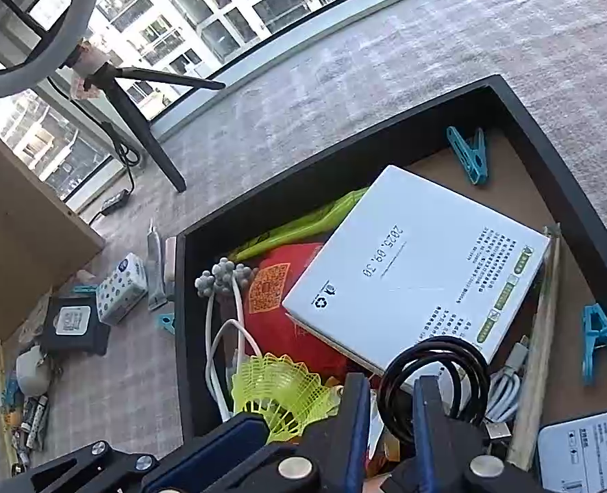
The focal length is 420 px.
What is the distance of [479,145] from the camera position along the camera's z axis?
305 millimetres

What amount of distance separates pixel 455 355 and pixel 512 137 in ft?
0.645

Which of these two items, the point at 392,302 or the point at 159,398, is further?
the point at 159,398

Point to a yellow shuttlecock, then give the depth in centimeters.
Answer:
[280,381], 25.2 centimeters

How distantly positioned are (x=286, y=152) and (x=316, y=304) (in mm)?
243

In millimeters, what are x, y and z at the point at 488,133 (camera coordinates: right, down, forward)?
(150, -97, 320)

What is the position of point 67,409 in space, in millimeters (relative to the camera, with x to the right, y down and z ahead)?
(-328, 204, 472)

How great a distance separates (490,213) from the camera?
0.798 ft

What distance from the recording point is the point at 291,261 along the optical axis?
1.009ft

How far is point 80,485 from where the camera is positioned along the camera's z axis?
0.125 metres

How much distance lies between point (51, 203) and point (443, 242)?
519 millimetres

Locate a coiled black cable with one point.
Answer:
(436, 368)

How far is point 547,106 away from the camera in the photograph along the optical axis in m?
0.305

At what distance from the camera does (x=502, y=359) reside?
9.19 inches

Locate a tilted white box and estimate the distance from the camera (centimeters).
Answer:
[417, 266], 23.7 centimeters

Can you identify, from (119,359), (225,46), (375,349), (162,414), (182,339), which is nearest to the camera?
(375,349)

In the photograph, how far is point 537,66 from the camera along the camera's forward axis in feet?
1.080

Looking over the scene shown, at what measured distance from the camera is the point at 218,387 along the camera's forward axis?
1.044 ft

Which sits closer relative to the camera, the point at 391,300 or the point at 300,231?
the point at 391,300

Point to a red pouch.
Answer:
(280, 293)

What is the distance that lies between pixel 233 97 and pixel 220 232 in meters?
0.261
